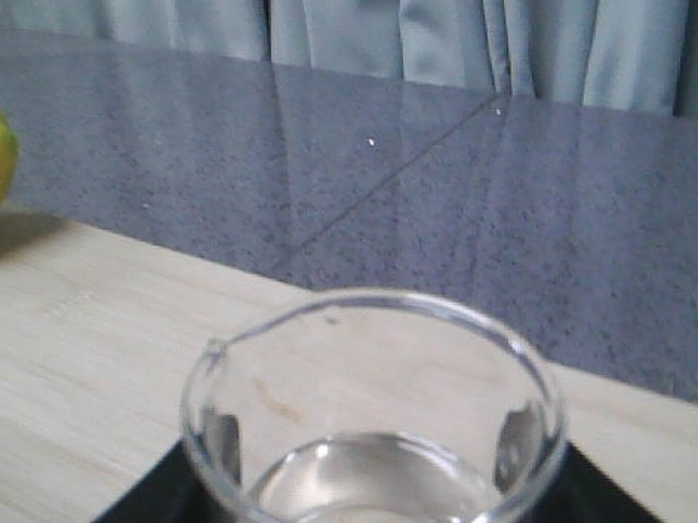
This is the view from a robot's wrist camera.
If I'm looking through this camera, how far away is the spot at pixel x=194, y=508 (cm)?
Roughly 8.9 centimetres.
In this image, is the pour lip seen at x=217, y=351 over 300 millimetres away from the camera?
No.
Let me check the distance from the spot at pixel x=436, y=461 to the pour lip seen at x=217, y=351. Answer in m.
Around 0.043 metres.
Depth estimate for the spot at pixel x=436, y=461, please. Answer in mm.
It's 123 millimetres away.
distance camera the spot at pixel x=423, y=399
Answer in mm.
Around 118 millimetres.
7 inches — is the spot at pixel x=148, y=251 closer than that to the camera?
No.
